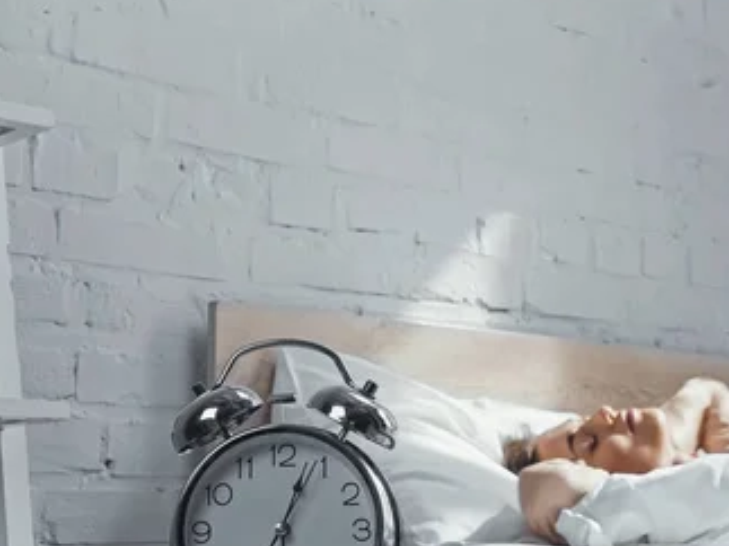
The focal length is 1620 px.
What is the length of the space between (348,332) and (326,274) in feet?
0.41

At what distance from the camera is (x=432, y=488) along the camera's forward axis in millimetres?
2112

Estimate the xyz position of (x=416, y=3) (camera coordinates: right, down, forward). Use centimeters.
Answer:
(9, -45, 268)

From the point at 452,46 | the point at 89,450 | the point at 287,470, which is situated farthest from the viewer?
the point at 452,46

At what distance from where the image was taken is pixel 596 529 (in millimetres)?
1907

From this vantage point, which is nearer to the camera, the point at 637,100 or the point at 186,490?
the point at 186,490

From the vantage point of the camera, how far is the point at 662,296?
3019mm

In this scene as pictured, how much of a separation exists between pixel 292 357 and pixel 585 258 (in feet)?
2.57

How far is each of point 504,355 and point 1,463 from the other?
0.98 metres

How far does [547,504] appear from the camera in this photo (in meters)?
2.01

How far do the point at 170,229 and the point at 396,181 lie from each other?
0.43 metres

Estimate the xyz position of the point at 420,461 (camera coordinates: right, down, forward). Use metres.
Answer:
(0.08, 0.25, 2.15)

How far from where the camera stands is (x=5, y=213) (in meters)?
1.96

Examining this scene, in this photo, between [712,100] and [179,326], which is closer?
[179,326]

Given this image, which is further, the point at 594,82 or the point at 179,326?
the point at 594,82

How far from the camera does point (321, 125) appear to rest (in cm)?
253

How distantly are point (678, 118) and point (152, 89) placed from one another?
1.18 metres

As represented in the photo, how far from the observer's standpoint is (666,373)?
288cm

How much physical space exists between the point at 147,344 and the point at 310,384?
0.79 feet

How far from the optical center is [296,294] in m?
2.47

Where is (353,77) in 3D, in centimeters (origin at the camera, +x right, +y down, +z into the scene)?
(-2, -31, 258)

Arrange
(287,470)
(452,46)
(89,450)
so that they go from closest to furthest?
(287,470)
(89,450)
(452,46)

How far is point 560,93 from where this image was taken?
9.48 ft
